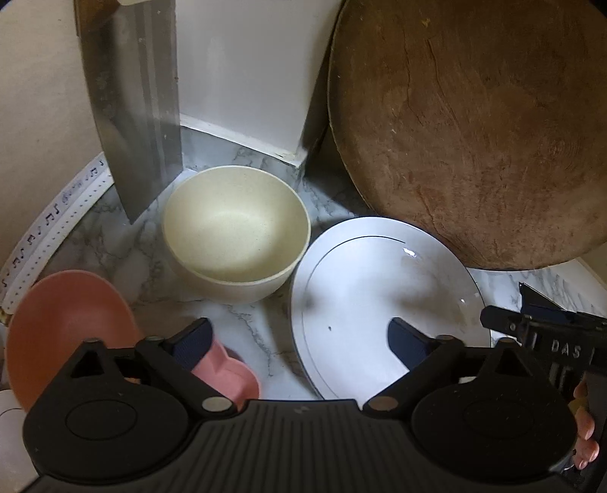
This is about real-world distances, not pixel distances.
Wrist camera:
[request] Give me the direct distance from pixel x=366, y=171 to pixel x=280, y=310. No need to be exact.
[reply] 6 in.
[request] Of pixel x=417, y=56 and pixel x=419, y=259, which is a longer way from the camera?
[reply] Pixel x=419, y=259.
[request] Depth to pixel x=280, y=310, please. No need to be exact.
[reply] 9 in.
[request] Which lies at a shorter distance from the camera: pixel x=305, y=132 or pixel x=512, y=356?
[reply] Pixel x=512, y=356.
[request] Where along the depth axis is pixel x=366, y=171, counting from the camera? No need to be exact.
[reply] 9 in.
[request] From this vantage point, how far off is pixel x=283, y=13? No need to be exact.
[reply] 6 in.
